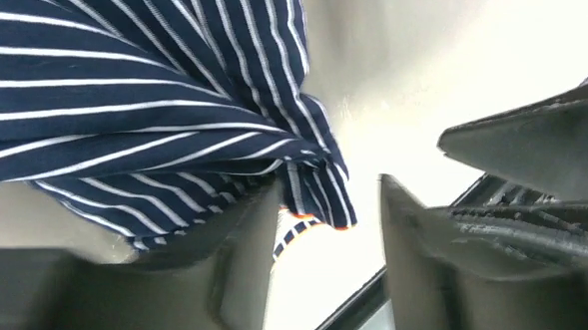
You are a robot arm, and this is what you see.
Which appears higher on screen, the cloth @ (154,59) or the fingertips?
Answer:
The cloth @ (154,59)
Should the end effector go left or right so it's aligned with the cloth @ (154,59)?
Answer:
Left
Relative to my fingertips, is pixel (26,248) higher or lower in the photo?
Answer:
Lower
